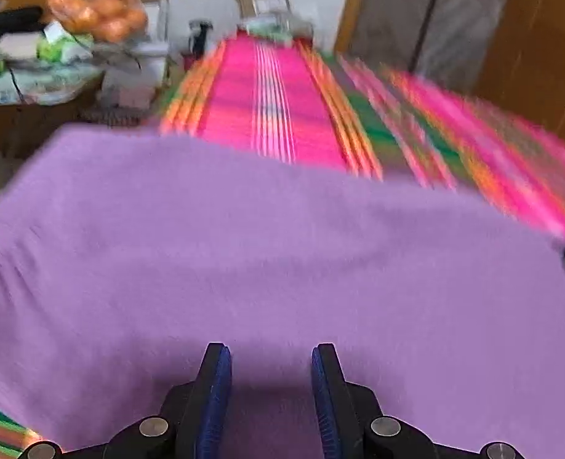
Q: Estimate the distance between the camera and the spot at (136, 414).
A: 10cm
Q: How far is the spot at (442, 18) from me, looking through this camera?
A: 166cm
Q: Find the real distance, not the image one, between the spot at (442, 18) and the spot at (397, 271).
A: 204cm
Q: Who is nearer to the camera, the spot at (202, 217) or the spot at (85, 17)?
A: The spot at (202, 217)
